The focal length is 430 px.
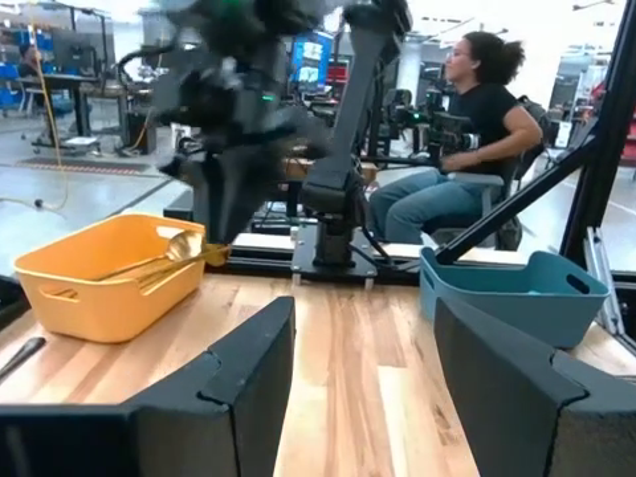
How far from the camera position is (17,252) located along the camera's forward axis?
2677 millimetres

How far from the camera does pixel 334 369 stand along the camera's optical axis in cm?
44.5

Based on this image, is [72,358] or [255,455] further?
[72,358]

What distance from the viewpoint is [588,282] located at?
51.8cm

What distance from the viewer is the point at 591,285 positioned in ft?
1.677

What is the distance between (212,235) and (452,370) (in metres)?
0.296

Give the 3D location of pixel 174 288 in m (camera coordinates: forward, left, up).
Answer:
(0.520, 0.172, -0.060)

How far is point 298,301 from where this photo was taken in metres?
0.578

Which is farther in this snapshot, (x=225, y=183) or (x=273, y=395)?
(x=225, y=183)

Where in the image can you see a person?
[488,111]

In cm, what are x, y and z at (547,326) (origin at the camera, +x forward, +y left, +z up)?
(47.8, -26.2, -10.1)

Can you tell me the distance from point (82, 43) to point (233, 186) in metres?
5.484

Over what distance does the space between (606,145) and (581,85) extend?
15.334ft

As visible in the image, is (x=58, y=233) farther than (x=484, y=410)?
Yes

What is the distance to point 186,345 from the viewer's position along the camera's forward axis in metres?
0.468

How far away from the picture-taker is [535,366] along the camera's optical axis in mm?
67

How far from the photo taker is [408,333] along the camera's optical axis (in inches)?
20.38

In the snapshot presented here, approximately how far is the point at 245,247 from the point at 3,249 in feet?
8.834
